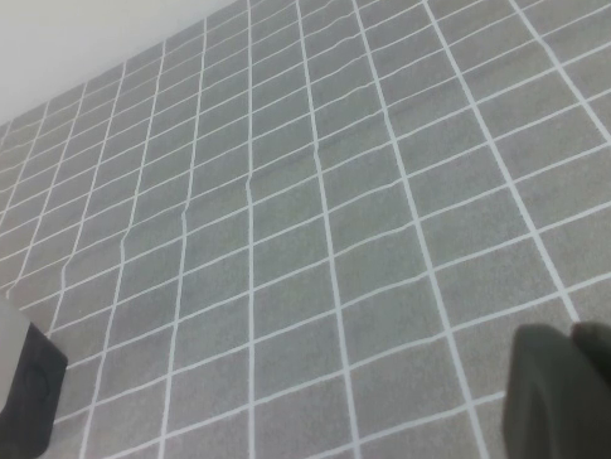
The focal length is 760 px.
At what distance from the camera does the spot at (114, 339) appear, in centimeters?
42.8 centimeters
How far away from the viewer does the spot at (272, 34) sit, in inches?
24.6 inches
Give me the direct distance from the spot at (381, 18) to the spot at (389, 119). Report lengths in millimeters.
129 millimeters
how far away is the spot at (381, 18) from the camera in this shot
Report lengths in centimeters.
55.2 centimeters
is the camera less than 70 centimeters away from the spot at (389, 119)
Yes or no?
Yes
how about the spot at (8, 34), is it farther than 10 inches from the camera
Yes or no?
Yes
